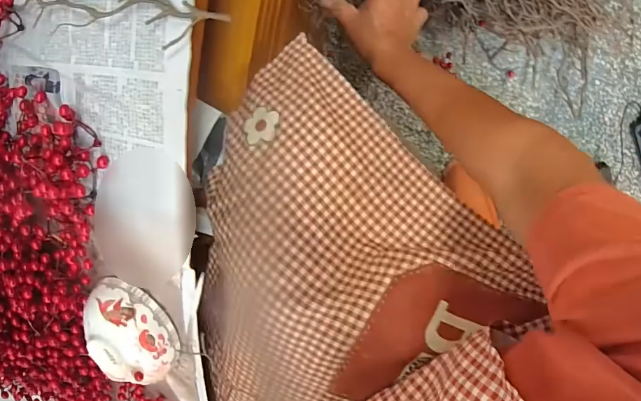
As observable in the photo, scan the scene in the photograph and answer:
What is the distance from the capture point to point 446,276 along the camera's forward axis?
357 millimetres

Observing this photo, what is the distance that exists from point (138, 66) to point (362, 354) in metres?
0.295

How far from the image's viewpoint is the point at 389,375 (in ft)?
1.201

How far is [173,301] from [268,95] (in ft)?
0.723

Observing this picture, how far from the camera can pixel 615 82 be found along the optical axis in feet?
1.998

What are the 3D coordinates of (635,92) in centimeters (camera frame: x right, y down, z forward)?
(55.1, -19.7, 59.9)

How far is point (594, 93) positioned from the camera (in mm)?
626

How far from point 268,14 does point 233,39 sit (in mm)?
52

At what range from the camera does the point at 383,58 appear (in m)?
0.433

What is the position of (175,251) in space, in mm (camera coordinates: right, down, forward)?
(-124, 43, 349)

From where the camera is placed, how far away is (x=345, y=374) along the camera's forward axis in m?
0.371

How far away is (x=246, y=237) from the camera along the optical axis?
0.388 m

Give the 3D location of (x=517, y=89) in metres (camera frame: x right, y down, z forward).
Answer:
(0.331, -0.192, 0.665)

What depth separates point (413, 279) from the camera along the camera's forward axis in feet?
1.164

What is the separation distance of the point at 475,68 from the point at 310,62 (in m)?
0.371

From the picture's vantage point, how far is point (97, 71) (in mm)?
307

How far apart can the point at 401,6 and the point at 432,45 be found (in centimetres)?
25.7
